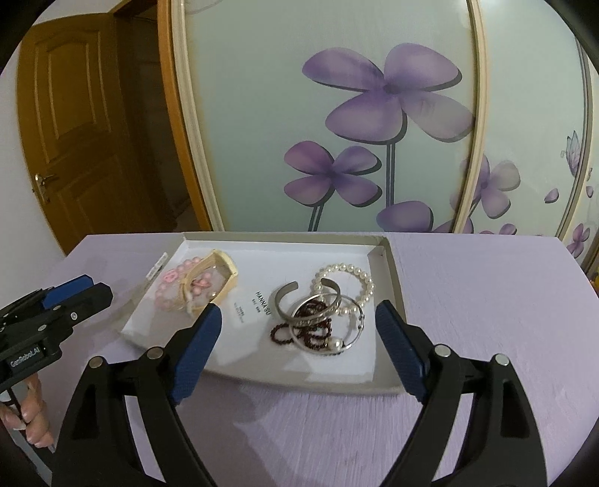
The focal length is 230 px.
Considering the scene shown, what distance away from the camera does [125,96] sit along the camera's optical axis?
1050mm

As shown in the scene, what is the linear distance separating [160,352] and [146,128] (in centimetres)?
201.3

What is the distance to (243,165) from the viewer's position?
628mm

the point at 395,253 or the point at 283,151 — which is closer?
the point at 395,253

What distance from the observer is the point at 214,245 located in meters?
0.32

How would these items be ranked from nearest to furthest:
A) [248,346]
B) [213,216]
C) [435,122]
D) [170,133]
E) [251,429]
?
[251,429], [248,346], [435,122], [213,216], [170,133]

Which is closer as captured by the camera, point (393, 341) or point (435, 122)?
point (393, 341)

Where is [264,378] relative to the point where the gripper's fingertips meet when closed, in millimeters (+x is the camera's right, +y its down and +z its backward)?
(-31, 80, -46)

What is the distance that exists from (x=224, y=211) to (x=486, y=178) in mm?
897

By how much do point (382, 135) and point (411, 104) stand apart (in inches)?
4.75

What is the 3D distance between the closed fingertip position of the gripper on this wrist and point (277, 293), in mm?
115

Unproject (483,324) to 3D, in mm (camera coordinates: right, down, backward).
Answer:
(201, 89, -181)

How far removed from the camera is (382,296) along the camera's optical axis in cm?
23.0

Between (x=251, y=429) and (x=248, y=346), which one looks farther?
(x=248, y=346)

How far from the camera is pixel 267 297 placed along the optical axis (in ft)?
0.81

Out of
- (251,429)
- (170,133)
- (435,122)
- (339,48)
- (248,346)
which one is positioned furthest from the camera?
(170,133)

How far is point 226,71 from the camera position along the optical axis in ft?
1.50

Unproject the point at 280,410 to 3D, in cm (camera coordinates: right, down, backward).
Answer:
(-1.5, 13.4, -15.1)

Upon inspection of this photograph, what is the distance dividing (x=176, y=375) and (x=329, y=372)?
0.15m

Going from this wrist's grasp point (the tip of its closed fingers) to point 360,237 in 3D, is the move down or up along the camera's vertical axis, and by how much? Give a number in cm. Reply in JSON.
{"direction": "up", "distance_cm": 4.5}

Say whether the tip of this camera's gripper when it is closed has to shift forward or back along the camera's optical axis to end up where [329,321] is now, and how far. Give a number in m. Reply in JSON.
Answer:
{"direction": "forward", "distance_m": 0.079}

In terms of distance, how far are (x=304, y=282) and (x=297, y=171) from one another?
0.44m

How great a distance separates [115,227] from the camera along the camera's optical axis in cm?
115.3

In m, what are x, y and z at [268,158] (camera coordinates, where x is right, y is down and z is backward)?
(-0.086, -0.236, -0.608)

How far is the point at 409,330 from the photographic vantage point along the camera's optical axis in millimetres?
83

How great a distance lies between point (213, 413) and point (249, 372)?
0.05 m

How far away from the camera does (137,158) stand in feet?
4.36
